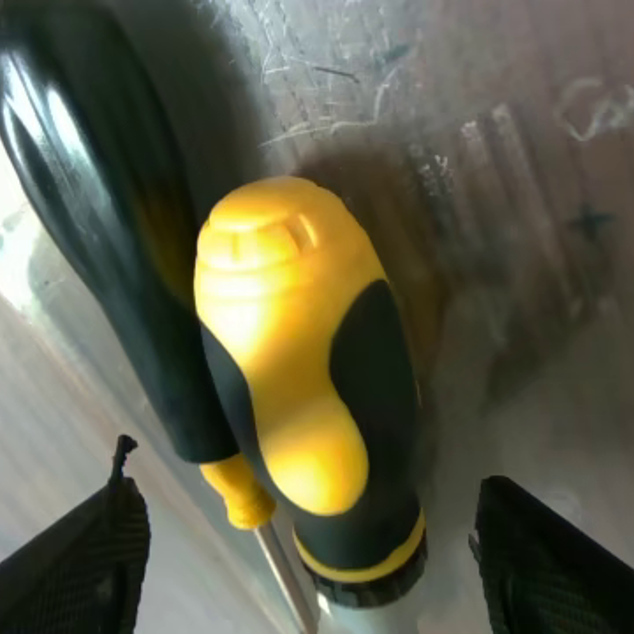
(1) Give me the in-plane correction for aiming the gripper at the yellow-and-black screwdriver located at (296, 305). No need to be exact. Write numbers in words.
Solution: Zero centimetres left; four centimetres up.
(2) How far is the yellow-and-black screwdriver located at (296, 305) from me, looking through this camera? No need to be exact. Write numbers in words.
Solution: Seven centimetres.
